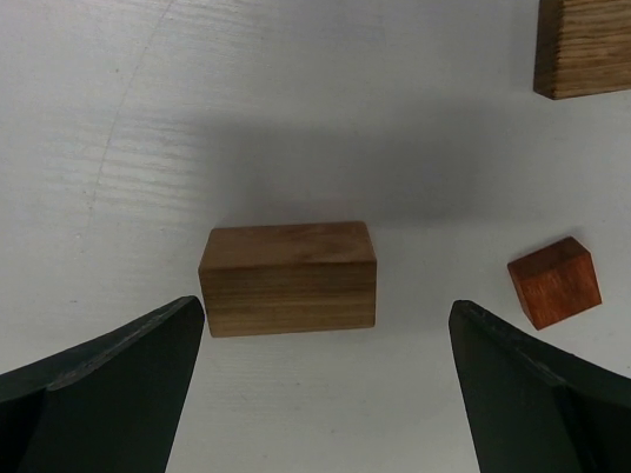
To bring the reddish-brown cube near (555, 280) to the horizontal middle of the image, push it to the left.
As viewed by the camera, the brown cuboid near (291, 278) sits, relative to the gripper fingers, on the left.
